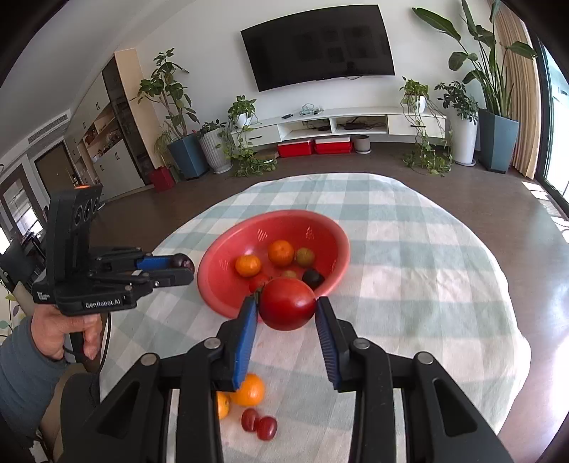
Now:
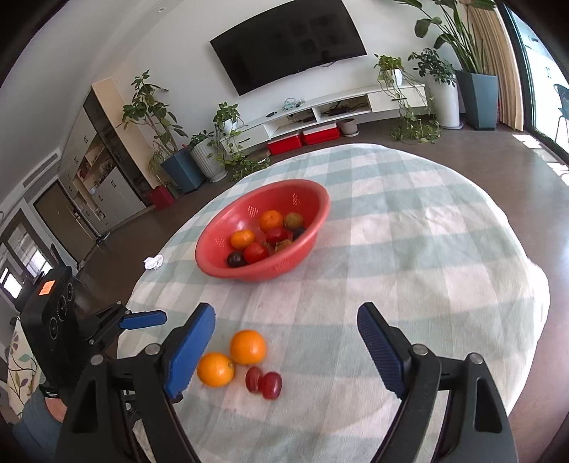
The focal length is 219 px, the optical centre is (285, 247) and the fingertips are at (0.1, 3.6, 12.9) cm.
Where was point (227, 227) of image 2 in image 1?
[232, 248]
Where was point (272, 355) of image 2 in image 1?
[269, 398]
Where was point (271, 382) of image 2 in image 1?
[268, 426]
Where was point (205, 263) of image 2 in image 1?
[206, 285]
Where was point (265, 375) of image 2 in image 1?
[262, 418]
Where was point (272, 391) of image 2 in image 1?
[267, 433]
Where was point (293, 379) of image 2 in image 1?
[288, 424]
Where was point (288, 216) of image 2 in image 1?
[300, 251]
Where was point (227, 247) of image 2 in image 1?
[231, 271]
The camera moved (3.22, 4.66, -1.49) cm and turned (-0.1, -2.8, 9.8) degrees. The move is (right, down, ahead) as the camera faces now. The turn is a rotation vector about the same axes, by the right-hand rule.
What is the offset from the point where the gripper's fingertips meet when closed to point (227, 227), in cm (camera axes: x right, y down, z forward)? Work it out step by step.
Match in image 1: (232, 248)
Lens distortion: small
Corrected for the turn = (232, 248) rotated by (0.1, 2.8, -9.8) degrees = (244, 256)
Shift in y = 256 - 227 = 29 px
Pixels from centre = 256 - 247 = 9 px
Depth = (focal length · move down - pixels from centre · move ahead) / shift = (219 · 4.66 - 9 · (-1.49)) / 29 = (1020.54 - (-13.41)) / 29 = 1033.95 / 29 = 35.7 cm
Right of the camera ≈ -9.8 cm
Down from the camera ≈ -3.4 cm
Offset = (right, down, depth) - fingertips = (-9.8, -3.4, 35.7) - (0.1, 3.6, 12.9) = (-9.9, -7.0, 22.8) cm
Is that point where the fingertips would close? no
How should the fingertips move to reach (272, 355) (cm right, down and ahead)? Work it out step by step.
Match in image 1: (269, 398)
Lens distortion: too large to triangulate
Estimated depth ≈ 20.2 cm
Right of the camera ≈ -1.2 cm
Down from the camera ≈ 10.9 cm
Offset = (right, down, depth) - fingertips = (-1.2, 10.9, 20.2) - (0.1, 3.6, 12.9) = (-1.3, 7.3, 7.3) cm
Is that point where the fingertips would close? no
